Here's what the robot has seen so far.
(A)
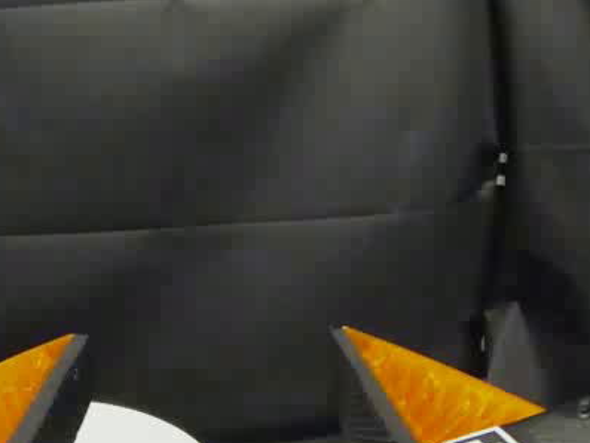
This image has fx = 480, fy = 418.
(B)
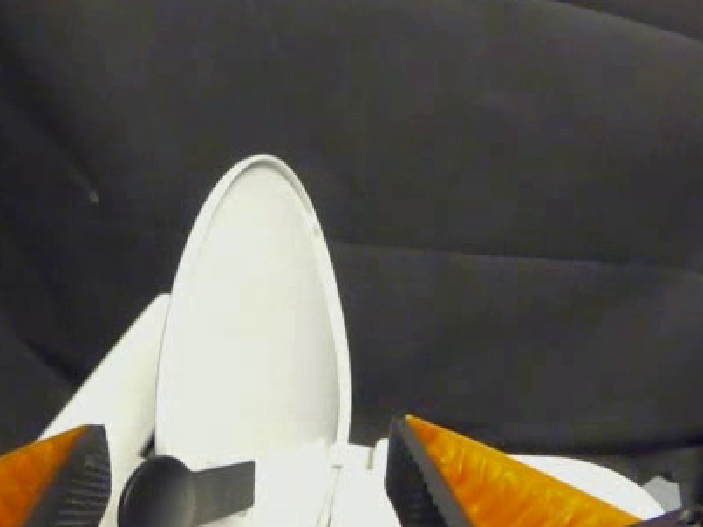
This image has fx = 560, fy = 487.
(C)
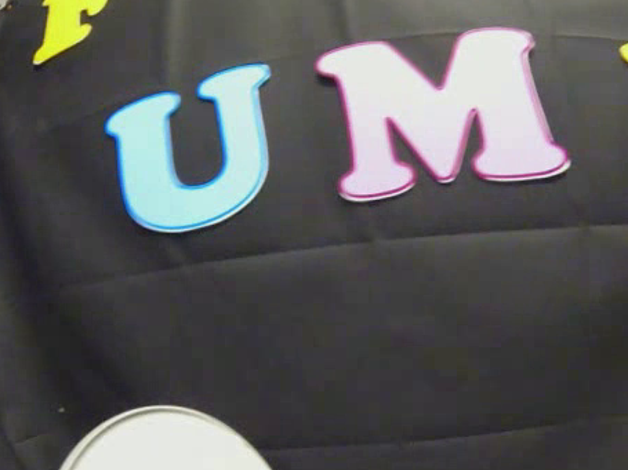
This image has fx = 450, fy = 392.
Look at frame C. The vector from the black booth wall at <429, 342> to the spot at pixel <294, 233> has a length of 11.9 in.
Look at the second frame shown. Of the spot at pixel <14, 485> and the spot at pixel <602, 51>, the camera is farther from the spot at pixel <602, 51>.
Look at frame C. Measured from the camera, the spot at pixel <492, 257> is 25.6 in away.
